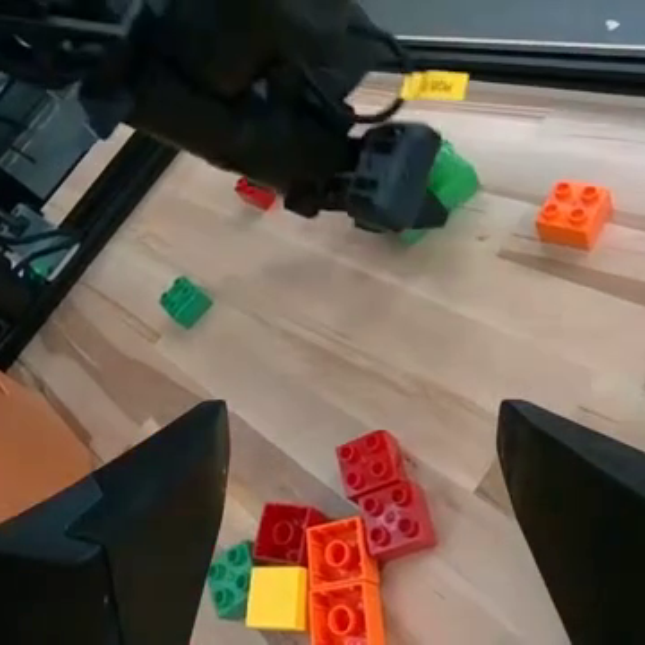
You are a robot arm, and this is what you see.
Q1. Horizontally speaking, is the small green plastic brick at (187,301) between the small red plastic brick at (287,518) and the left edge of the image?
A1. Yes

Q2. Which has less clearance from the photo's top edge, the small green plastic brick at (187,301) or the small red plastic brick at (287,518)?
A2. The small green plastic brick

Q3. Would a person facing the camera need to reach to their left to get the small green plastic brick at (187,301)?
A3. No

